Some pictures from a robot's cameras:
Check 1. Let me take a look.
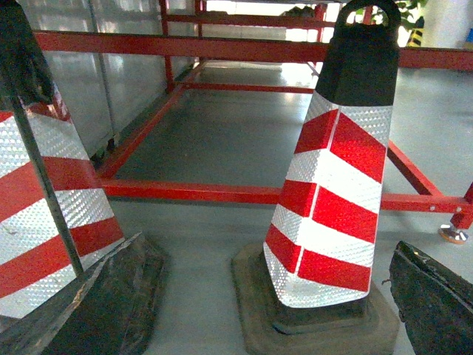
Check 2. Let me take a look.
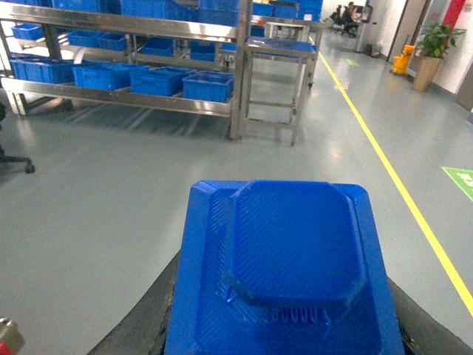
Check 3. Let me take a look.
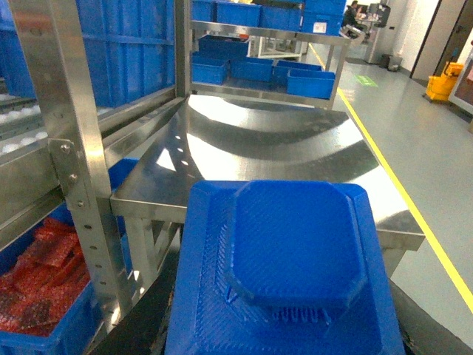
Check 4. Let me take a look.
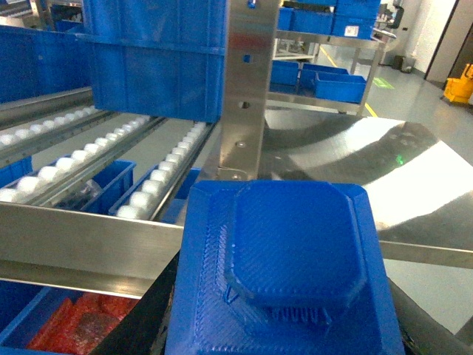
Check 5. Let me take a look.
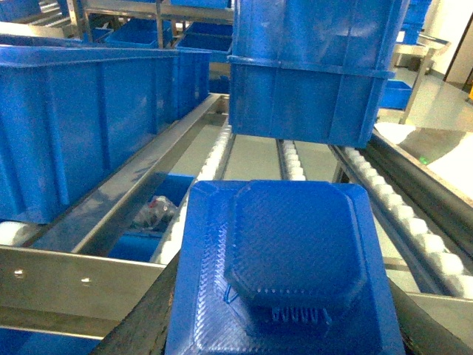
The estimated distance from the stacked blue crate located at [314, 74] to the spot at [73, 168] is forty-nine centimetres.
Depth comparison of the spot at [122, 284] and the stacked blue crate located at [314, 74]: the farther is the stacked blue crate located at [314, 74].
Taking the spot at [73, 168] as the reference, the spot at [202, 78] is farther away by fifty-nine centimetres.
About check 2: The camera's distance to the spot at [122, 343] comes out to six centimetres.
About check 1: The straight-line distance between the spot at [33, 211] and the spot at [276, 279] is forty-seven centimetres.
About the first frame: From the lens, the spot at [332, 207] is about fifty-three centimetres away.
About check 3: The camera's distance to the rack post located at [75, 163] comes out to forty-three centimetres.
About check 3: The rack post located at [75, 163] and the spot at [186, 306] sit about forty-four centimetres from each other.
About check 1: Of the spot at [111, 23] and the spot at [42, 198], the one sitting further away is the spot at [111, 23].
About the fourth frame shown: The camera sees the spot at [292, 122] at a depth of ninety centimetres.
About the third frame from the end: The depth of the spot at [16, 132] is sixty-three centimetres.
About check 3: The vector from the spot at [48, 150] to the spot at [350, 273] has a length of forty-six centimetres.
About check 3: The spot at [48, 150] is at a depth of forty-one centimetres.
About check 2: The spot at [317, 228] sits seven centimetres from the camera.
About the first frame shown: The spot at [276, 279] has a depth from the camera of sixty-five centimetres.
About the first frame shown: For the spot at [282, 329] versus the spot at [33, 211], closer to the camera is the spot at [33, 211].
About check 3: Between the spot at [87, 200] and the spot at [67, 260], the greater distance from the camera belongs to the spot at [67, 260].
